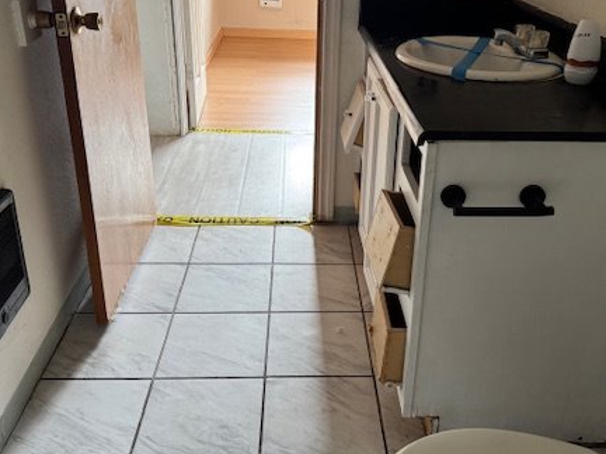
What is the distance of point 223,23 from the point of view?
5795 mm

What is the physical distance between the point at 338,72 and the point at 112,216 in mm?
916

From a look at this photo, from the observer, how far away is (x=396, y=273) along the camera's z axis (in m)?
1.32

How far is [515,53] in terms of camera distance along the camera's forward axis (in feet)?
5.63

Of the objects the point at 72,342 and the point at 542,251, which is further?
the point at 72,342

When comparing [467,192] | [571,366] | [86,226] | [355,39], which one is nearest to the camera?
[467,192]

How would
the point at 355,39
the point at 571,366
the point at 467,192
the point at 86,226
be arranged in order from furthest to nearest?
the point at 355,39
the point at 86,226
the point at 571,366
the point at 467,192

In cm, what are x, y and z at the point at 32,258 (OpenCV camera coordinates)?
(-68, 8, 168)

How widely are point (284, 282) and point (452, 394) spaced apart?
0.83 meters

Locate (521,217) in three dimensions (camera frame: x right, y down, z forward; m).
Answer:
(0.43, -0.02, 1.25)

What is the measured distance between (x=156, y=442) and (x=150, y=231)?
104 cm

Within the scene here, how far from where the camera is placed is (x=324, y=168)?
2437 mm

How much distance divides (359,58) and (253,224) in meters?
0.77

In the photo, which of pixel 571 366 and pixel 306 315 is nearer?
pixel 571 366

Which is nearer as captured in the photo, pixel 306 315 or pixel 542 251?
pixel 542 251

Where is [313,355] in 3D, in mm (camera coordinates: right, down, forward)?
(31, 356, 1819)

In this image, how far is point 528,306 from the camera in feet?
4.43

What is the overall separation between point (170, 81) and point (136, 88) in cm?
111

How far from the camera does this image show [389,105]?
1.59 m

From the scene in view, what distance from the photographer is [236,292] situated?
2.10m

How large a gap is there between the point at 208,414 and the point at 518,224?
88 centimetres

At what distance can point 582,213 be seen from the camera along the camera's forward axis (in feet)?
4.11

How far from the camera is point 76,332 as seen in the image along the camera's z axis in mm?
1927
